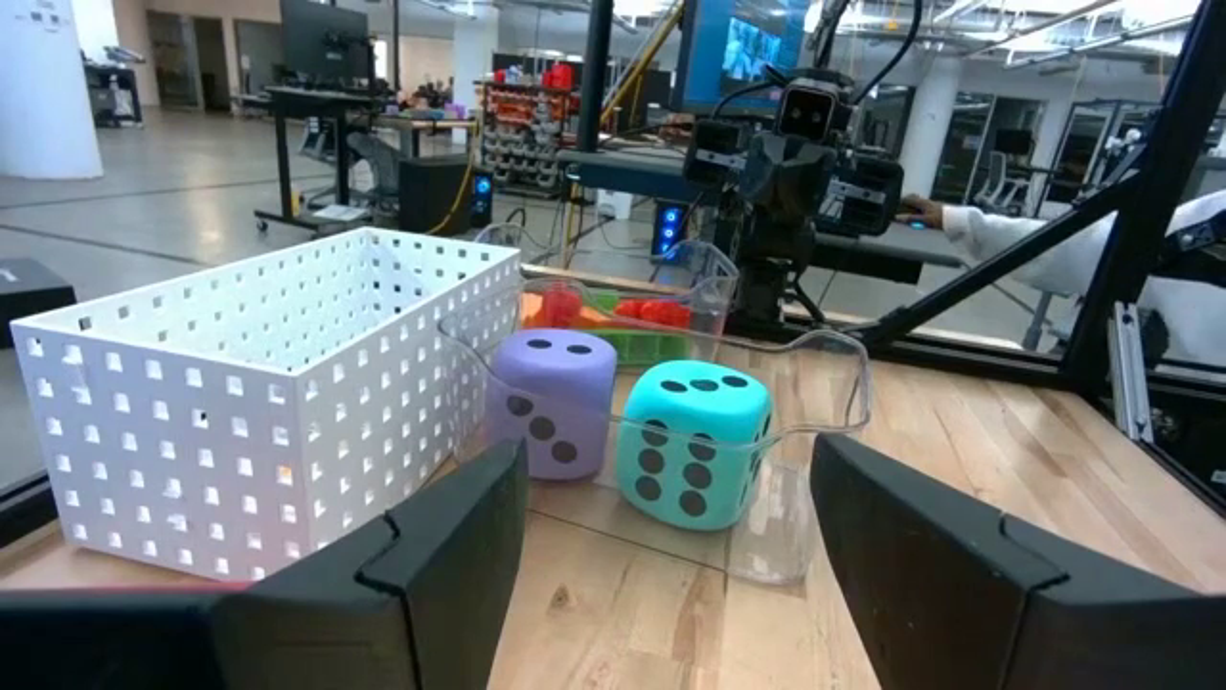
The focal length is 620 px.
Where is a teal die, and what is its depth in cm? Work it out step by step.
Location: (686, 480)
Opposite edges: (672, 523), (710, 362)
Span in the image = √((710 − 672)² + (523 − 362)²) = 165 px
Physical span ≈ 10.7 cm
Depth = focal length × physical span ÷ span in the image = 620 × 10.7 ÷ 165 = 40.2 cm
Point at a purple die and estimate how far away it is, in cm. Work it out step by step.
Location: (556, 365)
Opposite edges: (538, 476), (558, 330)
Span in the image = √((558 − 538)² + (476 − 330)²) = 147 px
Physical span ≈ 10.1 cm
Depth = focal length × physical span ÷ span in the image = 620 × 10.1 ÷ 147 = 42.6 cm
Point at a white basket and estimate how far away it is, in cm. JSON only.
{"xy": [240, 401], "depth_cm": 26.3}
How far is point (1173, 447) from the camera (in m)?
0.667
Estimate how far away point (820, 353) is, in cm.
70.8
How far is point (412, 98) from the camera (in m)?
4.739
